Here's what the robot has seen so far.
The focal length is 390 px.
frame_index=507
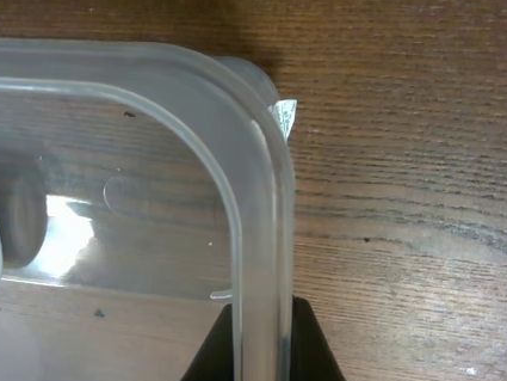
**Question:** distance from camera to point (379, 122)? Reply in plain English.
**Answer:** The depth is 141 millimeters.

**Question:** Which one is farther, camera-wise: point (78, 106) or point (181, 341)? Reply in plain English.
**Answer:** point (181, 341)

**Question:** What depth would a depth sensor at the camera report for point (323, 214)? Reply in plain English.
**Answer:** The depth is 159 millimeters.

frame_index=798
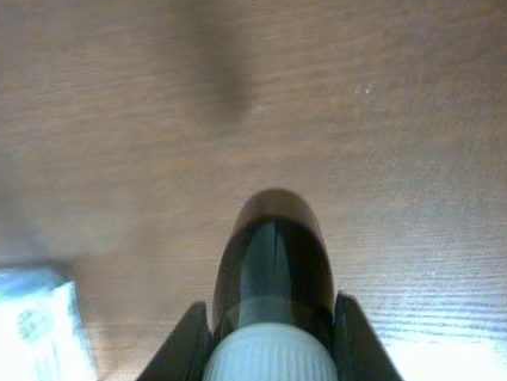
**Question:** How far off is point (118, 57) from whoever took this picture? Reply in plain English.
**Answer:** Close to 270 millimeters.

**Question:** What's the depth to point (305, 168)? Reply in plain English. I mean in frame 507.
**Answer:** About 153 millimeters from the camera.

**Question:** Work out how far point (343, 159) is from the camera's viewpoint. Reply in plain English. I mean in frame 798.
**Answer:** Looks like 253 millimeters.

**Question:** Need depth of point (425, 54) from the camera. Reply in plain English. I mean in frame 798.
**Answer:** It's roughly 235 millimeters from the lens.

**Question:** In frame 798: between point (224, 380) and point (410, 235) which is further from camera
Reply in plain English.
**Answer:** Point (410, 235).

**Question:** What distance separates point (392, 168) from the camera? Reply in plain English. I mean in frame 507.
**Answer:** The camera is 146 millimeters from point (392, 168).

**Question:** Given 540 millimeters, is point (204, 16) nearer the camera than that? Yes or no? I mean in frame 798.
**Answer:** yes

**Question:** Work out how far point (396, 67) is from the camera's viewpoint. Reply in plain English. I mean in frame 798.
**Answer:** It's about 239 millimeters away.

